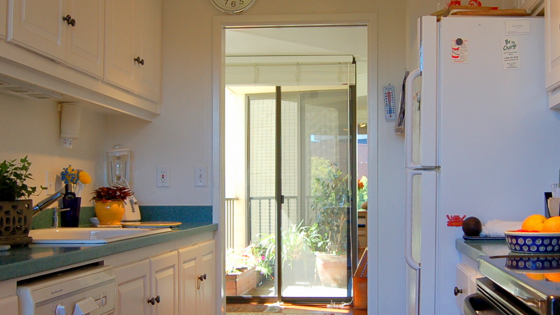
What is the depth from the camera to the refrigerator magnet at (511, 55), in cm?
215.8
